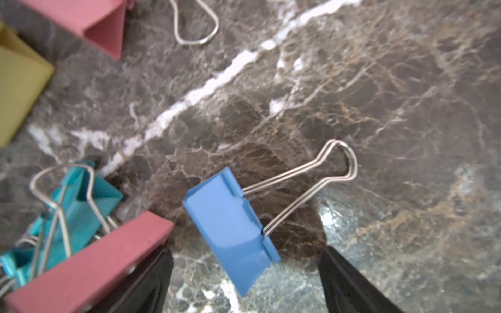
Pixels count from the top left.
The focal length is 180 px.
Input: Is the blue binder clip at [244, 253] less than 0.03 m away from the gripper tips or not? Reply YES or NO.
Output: YES
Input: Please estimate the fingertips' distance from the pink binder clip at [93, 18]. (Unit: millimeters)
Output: approx. 119 mm
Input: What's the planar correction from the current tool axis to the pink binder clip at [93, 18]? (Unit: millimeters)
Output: left: 59 mm and up: 102 mm
